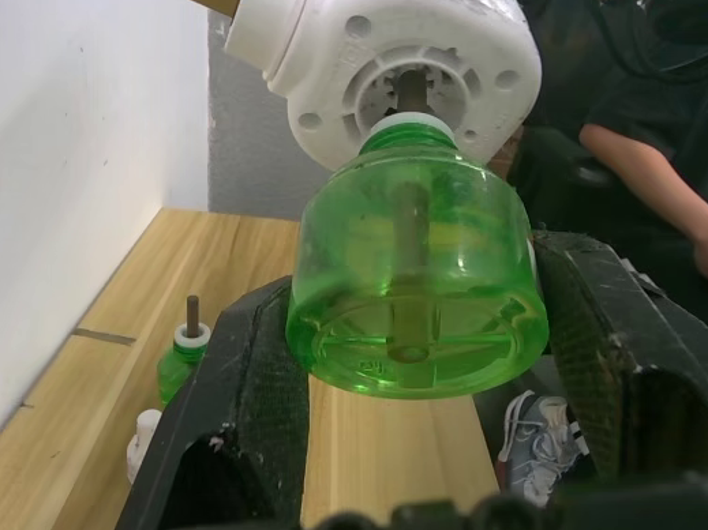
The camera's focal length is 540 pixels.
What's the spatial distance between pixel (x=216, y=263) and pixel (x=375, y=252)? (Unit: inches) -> 18 inches
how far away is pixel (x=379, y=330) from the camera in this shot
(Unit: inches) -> 3 inches
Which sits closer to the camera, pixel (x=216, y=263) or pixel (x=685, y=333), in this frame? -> pixel (x=685, y=333)
